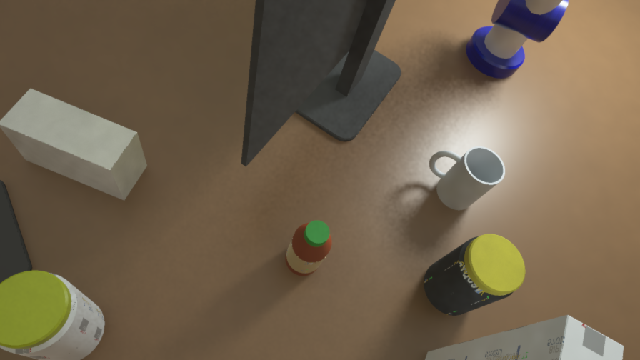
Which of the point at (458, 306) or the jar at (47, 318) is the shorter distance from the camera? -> jar at (47, 318)
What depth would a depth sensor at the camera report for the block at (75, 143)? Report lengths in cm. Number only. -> 54.2
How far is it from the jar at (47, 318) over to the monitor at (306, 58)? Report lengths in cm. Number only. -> 37.9
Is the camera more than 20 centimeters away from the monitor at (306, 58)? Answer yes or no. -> yes
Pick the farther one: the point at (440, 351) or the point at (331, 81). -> point at (331, 81)
